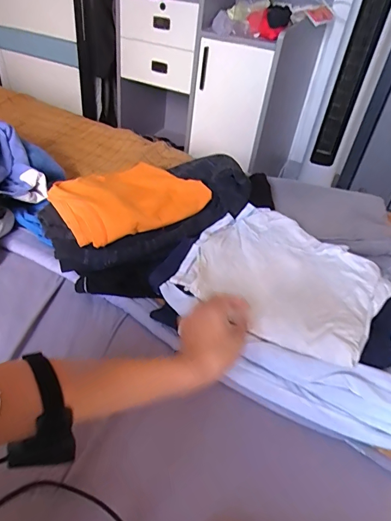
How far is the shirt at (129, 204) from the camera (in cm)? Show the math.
Opposite edges: (63, 221), (206, 185)
Actual size ≈ 28.4 cm
Apparent size = √((206 − 63)² + (221 − 185)²) = 147 px
Focal length ≈ 400 px
Depth = focal length × actual size / apparent size = 400 × 28.4 / 147 = 77.3 cm
